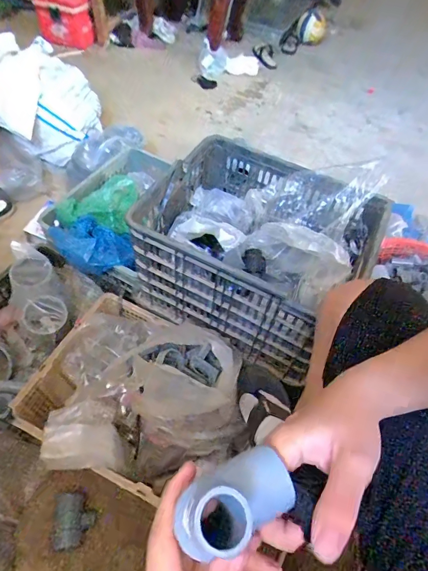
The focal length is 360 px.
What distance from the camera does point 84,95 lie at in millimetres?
1450

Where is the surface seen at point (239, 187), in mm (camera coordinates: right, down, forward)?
(66, -250, 919)

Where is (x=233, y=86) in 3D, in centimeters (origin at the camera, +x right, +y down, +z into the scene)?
(11.9, -123.8, 224.9)

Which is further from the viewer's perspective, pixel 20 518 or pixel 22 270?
pixel 22 270

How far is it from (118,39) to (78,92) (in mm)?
1109

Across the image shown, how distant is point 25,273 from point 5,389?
0.28 meters

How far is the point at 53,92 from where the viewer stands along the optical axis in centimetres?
136.5

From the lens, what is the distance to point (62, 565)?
2.526 ft

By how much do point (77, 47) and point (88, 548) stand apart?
2.52 m

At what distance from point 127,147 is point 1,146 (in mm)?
469

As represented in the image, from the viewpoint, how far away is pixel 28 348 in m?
0.94

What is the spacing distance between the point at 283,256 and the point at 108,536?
2.449 feet

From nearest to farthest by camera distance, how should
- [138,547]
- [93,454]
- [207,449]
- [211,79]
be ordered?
[93,454] → [207,449] → [138,547] → [211,79]

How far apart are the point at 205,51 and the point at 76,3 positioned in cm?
80.8

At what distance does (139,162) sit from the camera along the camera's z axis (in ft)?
4.04

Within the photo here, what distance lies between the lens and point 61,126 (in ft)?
4.44

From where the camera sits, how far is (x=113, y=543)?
2.700 feet

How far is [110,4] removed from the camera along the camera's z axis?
2.18 m

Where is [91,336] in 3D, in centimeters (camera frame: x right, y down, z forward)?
(-29.2, 12.1, 85.8)

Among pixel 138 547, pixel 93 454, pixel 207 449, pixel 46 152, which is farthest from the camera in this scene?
pixel 46 152

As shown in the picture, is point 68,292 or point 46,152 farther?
point 46,152

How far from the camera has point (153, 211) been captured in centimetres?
75.7

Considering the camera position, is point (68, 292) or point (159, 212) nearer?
point (159, 212)
